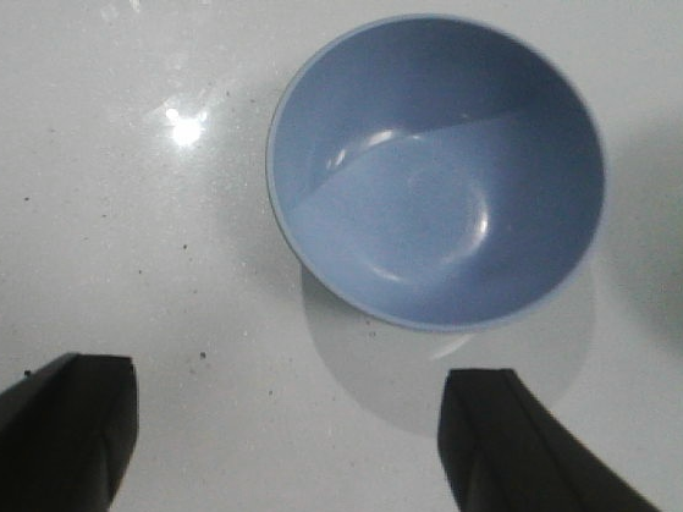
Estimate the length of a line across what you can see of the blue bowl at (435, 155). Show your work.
Physical size ≈ 13.2 cm
Opposite edges: (277, 112), (592, 234)
Size in pixels = sqrt((592 - 277)^2 + (234 - 112)^2) = 338 px
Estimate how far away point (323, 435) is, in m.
0.262
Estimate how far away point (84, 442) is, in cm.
8.7
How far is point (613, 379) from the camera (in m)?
0.269
